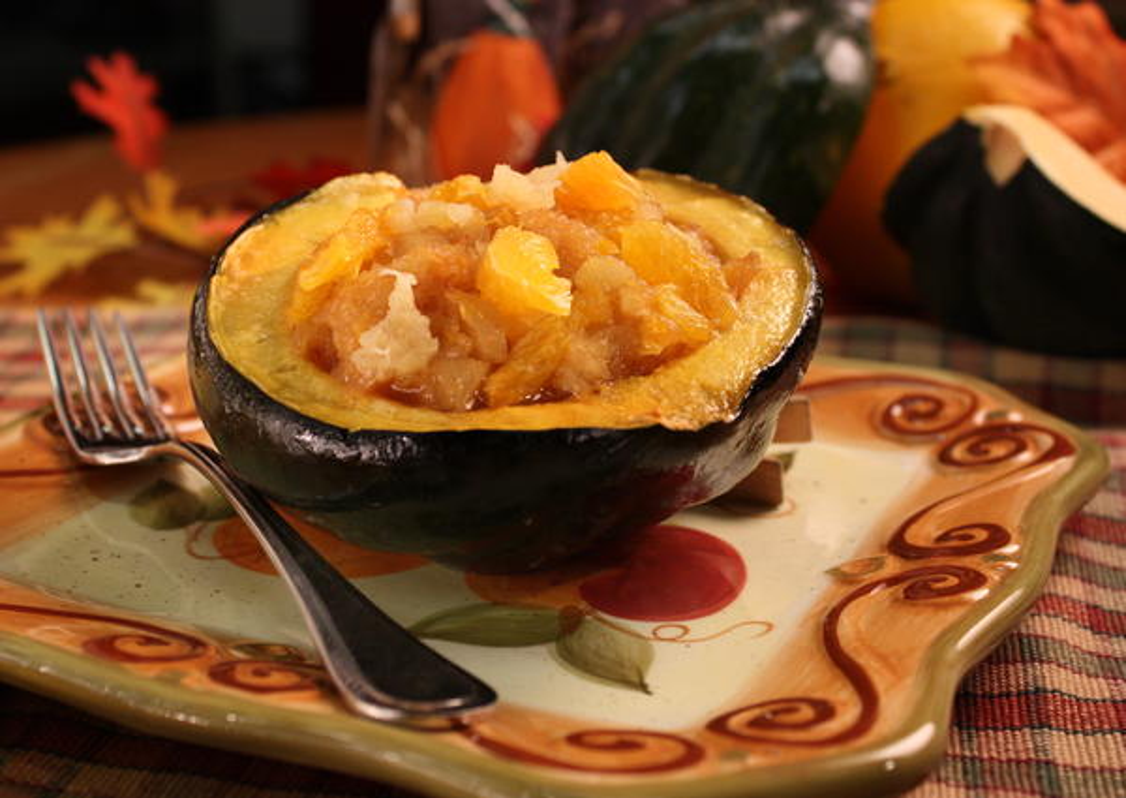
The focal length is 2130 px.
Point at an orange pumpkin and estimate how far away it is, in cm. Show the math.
Pixel: (492, 106)
Endpoints: (443, 179), (532, 38)
Size in the image = √((532 - 443)² + (179 - 38)²) = 167 px
Real size ≈ 7.0 cm
Depth = focal length · real size / size in the image = 2130 · 7.0 / 167 = 89.3 cm
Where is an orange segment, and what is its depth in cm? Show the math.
Pixel: (678, 267)
Endpoints: (623, 228), (736, 314)
Size in the image = √((736 - 623)² + (314 - 228)²) = 142 px
Real size ≈ 3.1 cm
Depth = focal length · real size / size in the image = 2130 · 3.1 / 142 = 46.5 cm
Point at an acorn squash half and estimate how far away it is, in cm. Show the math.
Pixel: (500, 449)
Endpoints: (201, 415), (792, 387)
Size in the image = √((792 - 201)² + (415 - 387)²) = 592 px
Real size ≈ 12.6 cm
Depth = focal length · real size / size in the image = 2130 · 12.6 / 592 = 45.3 cm
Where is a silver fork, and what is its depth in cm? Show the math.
Pixel: (316, 584)
Endpoints: (38, 325), (462, 712)
Size in the image = √((462 - 38)² + (712 - 325)²) = 574 px
Real size ≈ 11.8 cm
Depth = focal length · real size / size in the image = 2130 · 11.8 / 574 = 43.8 cm
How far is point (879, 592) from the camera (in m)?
0.47
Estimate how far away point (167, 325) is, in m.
0.74
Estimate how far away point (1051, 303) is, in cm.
69.9
